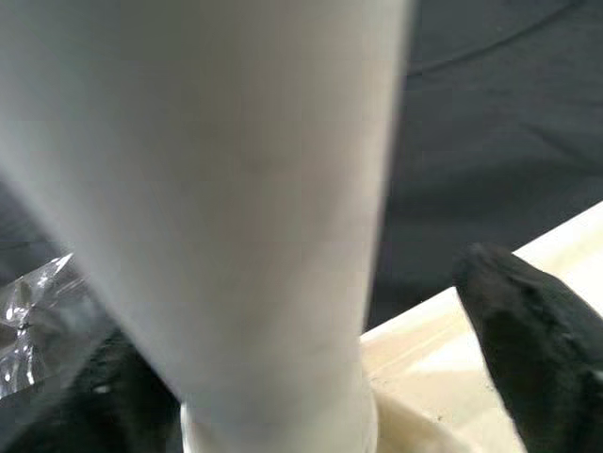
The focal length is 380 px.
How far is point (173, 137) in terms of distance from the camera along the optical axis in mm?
46

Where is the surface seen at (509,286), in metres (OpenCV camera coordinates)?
(0.041, 0.013, 0.076)

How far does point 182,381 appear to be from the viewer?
6.8cm

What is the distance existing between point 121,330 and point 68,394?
0.040 feet

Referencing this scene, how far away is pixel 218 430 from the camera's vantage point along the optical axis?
72mm

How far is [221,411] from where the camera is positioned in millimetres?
69

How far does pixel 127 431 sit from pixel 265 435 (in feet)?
0.079

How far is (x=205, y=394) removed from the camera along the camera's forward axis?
67 mm

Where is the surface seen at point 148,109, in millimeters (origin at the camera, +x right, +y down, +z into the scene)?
(-18, -13, 44)

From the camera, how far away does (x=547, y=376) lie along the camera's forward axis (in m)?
0.064

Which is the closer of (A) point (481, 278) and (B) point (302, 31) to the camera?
(B) point (302, 31)

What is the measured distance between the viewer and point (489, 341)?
0.264 feet

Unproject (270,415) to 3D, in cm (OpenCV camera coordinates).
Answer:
(-0.6, 3.4, 6.8)

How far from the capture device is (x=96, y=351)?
2.58 inches

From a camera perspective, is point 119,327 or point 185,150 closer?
point 185,150

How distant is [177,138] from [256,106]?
10 mm

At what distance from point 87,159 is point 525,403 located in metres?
0.083

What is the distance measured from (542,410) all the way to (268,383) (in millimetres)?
48

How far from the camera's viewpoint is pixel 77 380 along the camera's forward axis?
0.200 ft

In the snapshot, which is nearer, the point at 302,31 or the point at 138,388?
the point at 302,31
